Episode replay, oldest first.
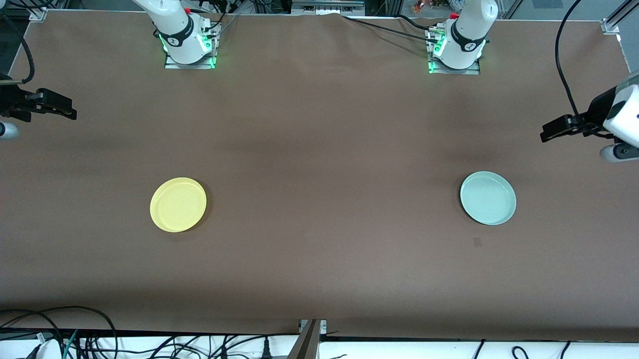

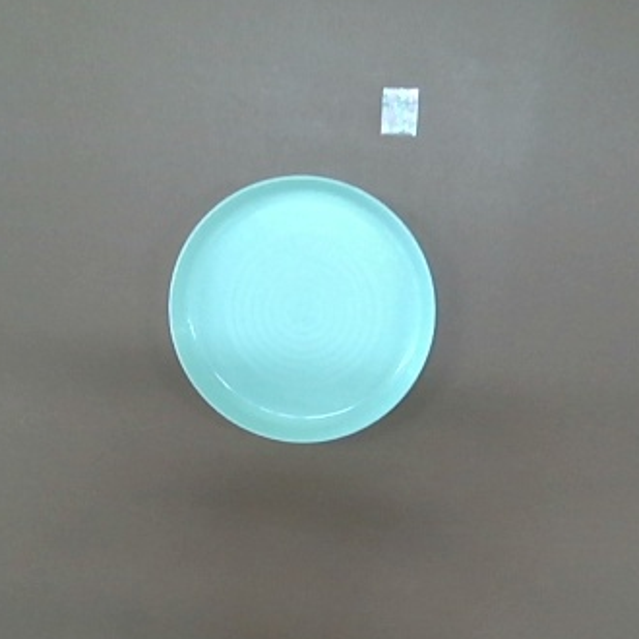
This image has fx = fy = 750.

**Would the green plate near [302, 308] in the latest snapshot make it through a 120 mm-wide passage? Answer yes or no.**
No

